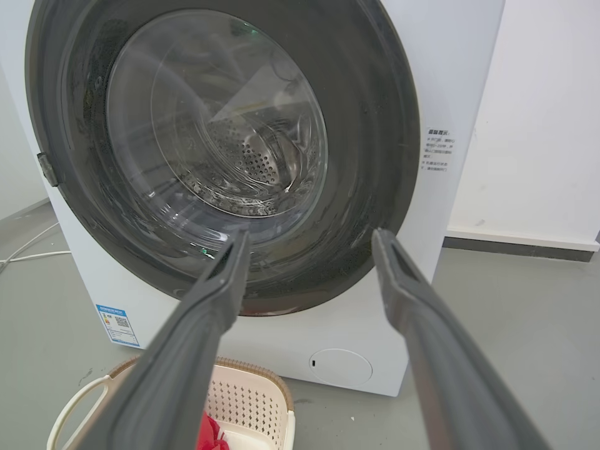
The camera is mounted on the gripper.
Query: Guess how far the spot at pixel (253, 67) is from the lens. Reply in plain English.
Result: I'd say 14.5 inches.
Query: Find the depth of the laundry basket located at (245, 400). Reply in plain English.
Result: Close to 21.0 inches.
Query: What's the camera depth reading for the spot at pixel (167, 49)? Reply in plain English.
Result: 14.6 inches, roughly.
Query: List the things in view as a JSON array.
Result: ["washing machine", "basket", "red item in the basket", "gripper fingers", "blue and white label", "white cable", "floor", "wall"]
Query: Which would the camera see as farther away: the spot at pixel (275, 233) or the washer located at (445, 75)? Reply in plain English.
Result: The farther one is the spot at pixel (275, 233).
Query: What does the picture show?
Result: A gripper's two grey fingers reach toward a white front-loading washing machine with a dark round door, with a beige basket holding something red on the grey floor below.
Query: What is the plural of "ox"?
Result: Oxen
